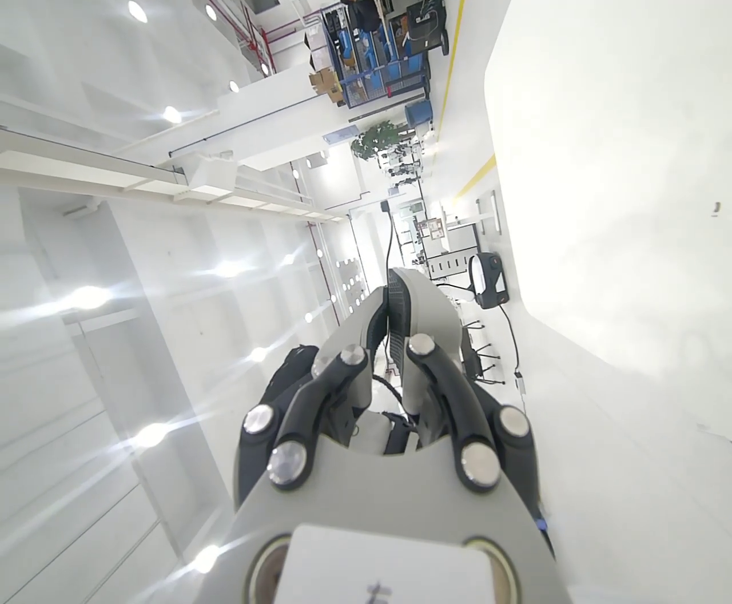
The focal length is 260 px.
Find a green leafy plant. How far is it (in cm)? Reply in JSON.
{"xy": [380, 137], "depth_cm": 526.8}
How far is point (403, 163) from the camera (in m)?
6.481
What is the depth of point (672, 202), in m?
0.233
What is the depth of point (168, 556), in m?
3.466
